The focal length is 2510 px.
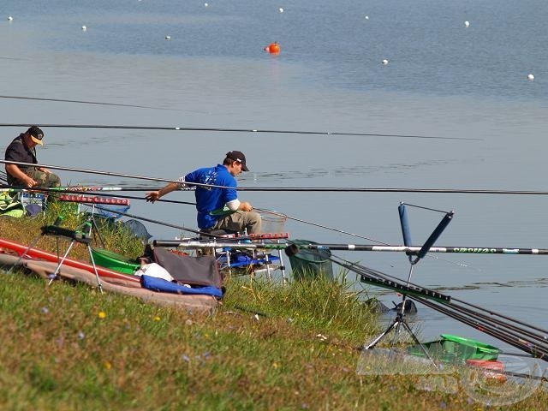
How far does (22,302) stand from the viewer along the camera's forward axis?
13.0 metres

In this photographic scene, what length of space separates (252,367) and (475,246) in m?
20.3

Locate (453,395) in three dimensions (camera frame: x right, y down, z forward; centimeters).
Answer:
(108, 114, 1505)

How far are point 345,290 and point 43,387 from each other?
12.3 metres

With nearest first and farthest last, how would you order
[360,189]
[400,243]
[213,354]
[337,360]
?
1. [213,354]
2. [337,360]
3. [360,189]
4. [400,243]

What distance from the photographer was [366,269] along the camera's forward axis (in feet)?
53.9

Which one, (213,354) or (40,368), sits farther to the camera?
(213,354)

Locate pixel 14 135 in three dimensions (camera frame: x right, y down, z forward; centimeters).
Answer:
(-500, -134, 4819)

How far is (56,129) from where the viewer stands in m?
51.5

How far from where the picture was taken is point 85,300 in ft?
46.2

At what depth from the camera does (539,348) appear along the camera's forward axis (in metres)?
15.5

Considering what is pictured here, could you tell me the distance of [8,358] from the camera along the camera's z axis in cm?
1062

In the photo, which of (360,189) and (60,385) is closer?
(60,385)

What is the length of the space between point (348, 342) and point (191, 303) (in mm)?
1775

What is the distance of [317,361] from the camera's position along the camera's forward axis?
14.8 m

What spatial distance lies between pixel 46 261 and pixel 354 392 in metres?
3.51

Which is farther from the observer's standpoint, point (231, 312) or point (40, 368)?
point (231, 312)

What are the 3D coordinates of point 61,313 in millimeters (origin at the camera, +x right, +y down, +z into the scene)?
(-1075, 547, 12656)

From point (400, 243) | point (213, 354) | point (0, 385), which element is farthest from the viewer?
point (400, 243)

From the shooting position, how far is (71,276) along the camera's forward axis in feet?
51.5

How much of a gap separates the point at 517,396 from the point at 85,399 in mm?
6315

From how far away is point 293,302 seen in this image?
21484 mm

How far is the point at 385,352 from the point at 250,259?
7855 mm
